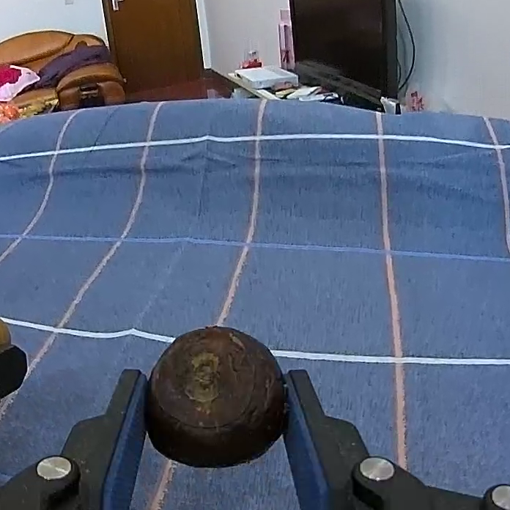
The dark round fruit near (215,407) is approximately 3.4 cm in width.
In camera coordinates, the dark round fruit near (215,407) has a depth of 10.5 cm.
